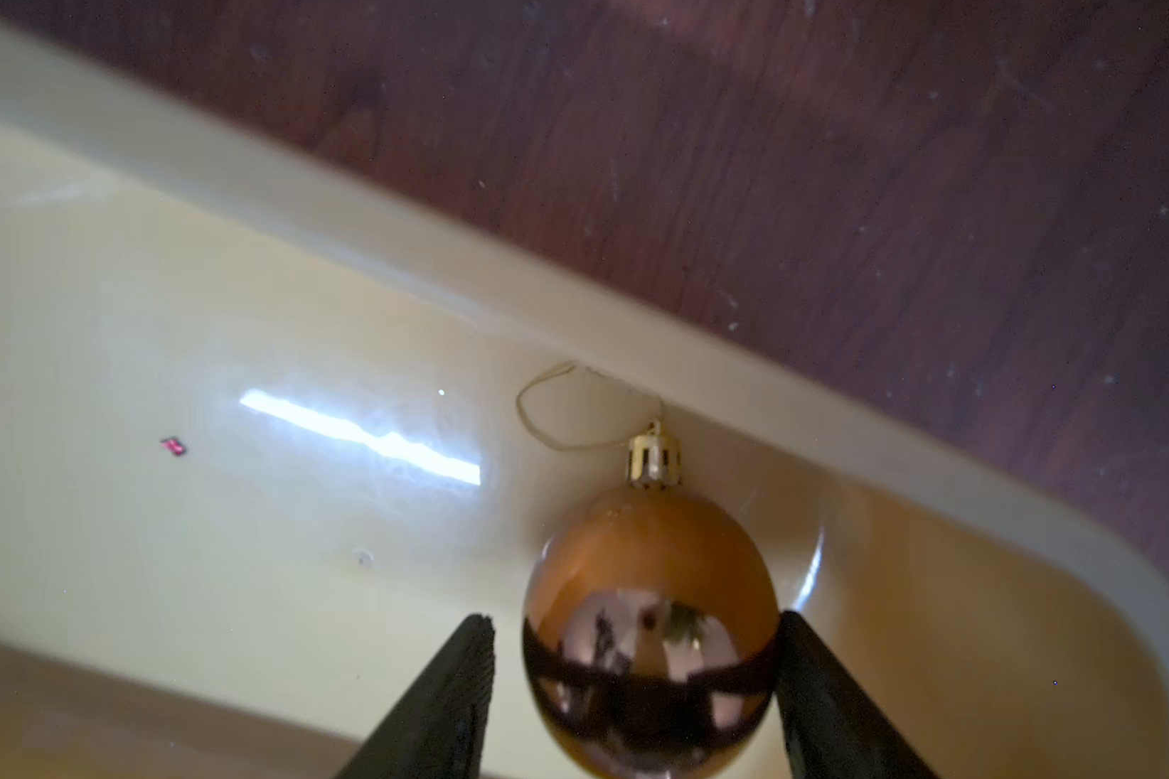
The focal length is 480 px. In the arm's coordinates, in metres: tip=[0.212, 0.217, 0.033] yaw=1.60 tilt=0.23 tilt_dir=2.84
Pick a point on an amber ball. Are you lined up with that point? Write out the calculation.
Amber ball: at (652, 601)
Where the gripper would land: (639, 643)
Error right in the picture ≈ 0.001 m
Error up in the picture ≈ 0.020 m
Picture right, in the arm's axes = (cos(yaw), sin(yaw)) = (cos(1.60), sin(1.60)) = (-0.029, 1.000)
Picture up, in the arm's axes = (-sin(yaw), cos(yaw)) = (-1.000, -0.029)
Move = error right × picture right + error up × picture up = 0.001 × (-0.029, 1.000) + 0.020 × (-1.000, -0.029) = (-0.020, 0.000) m
Goal = tip + move = (0.212, 0.217) + (-0.020, 0.000) = (0.192, 0.217) m
Distance to move = √((-0.020)² + 0.000²) = 0.02000 m
Lined up (within 0.02 m)? 0.02000 ≥ 0.02, so no
